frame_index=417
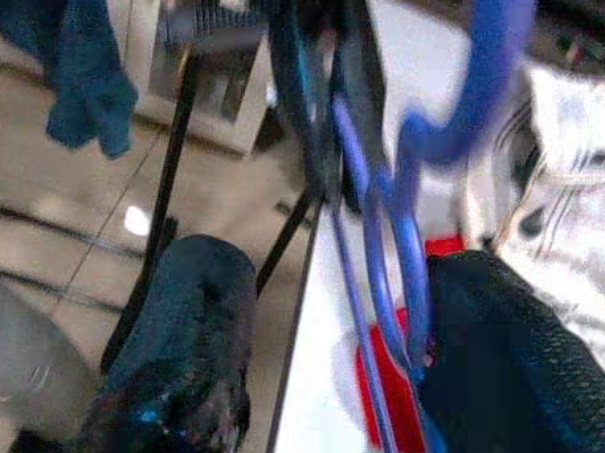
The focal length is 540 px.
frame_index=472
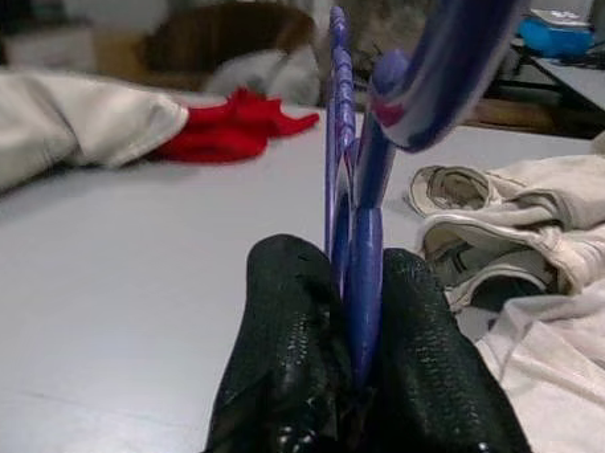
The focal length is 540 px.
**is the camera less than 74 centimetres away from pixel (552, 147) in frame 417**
Yep.

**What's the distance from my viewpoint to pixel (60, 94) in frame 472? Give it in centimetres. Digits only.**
51.5

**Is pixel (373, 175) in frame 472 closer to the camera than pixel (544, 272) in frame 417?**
Yep.

